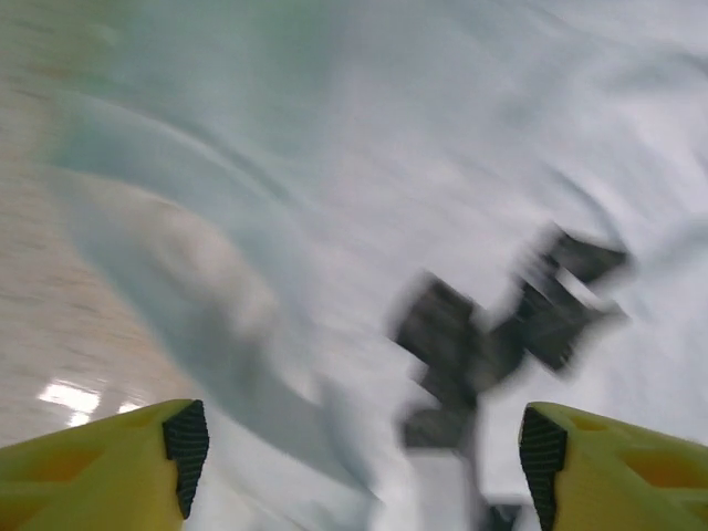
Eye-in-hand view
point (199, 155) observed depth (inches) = 6.5
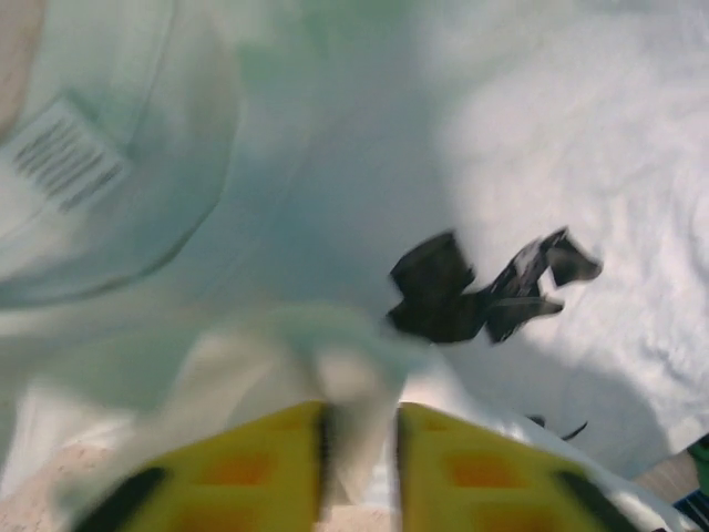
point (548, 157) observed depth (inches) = 7.6
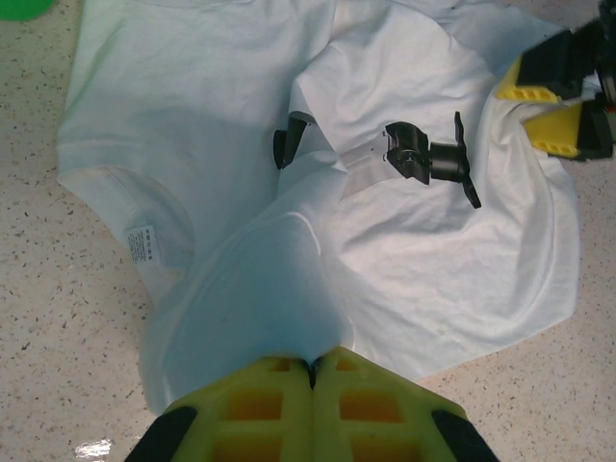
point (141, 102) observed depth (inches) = 12.0
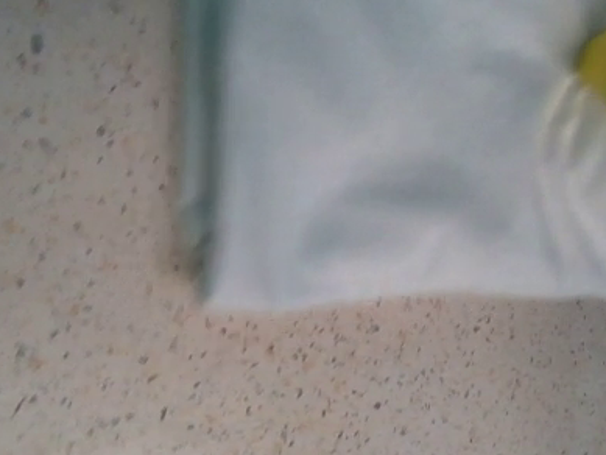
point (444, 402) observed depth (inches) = 11.6
